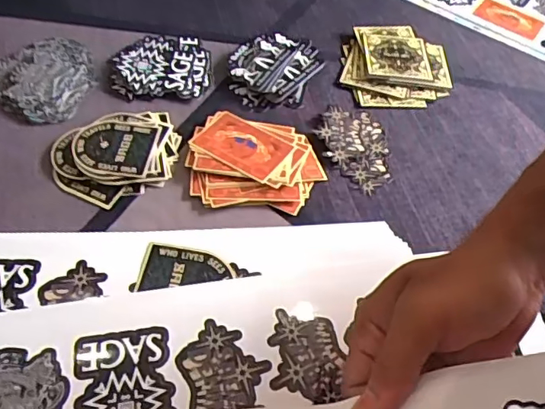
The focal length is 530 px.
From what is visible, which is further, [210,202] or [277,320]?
[210,202]

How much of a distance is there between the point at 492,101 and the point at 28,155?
44.2cm

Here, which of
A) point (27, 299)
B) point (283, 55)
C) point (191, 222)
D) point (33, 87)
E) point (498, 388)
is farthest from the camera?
point (283, 55)

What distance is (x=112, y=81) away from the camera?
19.98 inches

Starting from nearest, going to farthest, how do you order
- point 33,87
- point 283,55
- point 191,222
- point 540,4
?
point 191,222 → point 33,87 → point 283,55 → point 540,4

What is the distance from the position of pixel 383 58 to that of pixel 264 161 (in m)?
0.19

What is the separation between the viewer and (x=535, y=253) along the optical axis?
27.5 centimetres

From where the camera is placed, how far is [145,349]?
13.09 inches

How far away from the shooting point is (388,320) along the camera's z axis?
0.28 metres

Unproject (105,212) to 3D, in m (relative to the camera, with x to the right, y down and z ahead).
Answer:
(-0.135, 0.006, 0.427)

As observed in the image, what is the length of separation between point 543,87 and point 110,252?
1.499 feet

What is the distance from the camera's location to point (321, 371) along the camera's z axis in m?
0.34

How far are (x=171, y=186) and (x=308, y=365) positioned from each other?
0.19 meters

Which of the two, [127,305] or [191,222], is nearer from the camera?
[127,305]

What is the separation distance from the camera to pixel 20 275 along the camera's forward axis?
1.181ft

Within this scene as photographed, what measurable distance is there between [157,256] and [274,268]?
8.3 cm

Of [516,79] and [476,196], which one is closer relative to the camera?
[476,196]

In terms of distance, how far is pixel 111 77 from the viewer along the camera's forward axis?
1.671ft

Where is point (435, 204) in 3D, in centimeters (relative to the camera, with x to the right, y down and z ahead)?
(14.0, 0.0, 45.6)

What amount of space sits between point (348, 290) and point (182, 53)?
296 mm

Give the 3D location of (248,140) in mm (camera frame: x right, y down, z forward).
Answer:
(-22, -57, 469)

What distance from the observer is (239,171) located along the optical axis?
0.45 meters

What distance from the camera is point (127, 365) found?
325 millimetres
